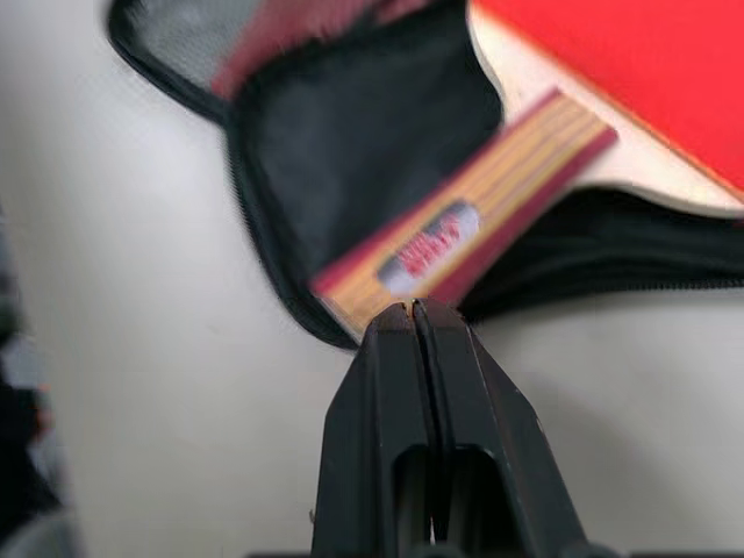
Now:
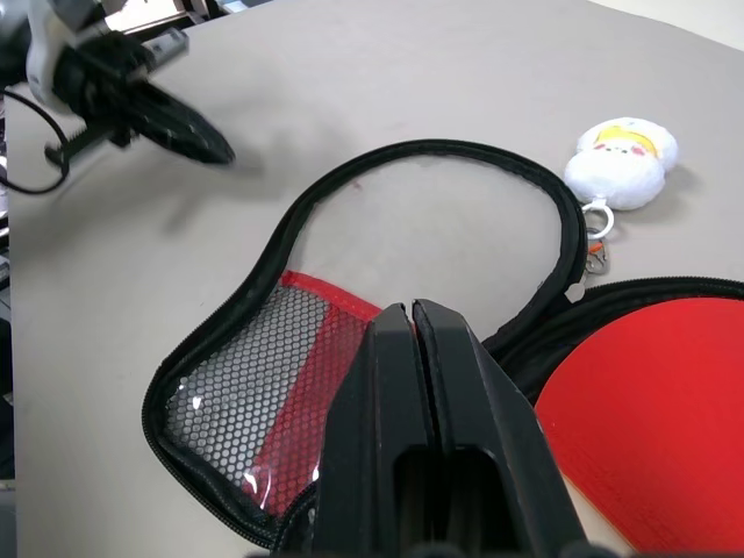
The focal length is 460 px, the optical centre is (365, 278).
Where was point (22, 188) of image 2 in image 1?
out of view
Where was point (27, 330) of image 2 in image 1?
out of view
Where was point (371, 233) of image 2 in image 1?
out of view
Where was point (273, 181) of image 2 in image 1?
out of view
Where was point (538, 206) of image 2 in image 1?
out of view
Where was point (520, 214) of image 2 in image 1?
out of view
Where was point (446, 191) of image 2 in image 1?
out of view
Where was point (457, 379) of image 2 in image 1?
on the gripper
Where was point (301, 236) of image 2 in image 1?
out of view
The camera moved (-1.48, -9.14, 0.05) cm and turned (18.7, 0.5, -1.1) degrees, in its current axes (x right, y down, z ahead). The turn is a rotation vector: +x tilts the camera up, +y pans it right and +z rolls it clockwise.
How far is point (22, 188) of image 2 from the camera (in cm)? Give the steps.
Same point in image 1: out of view, so can't triangulate
Depth by eye ≈ 32.5 cm
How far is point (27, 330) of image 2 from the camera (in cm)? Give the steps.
Same point in image 1: out of view, so can't triangulate
Depth by eye ≈ 26.6 cm
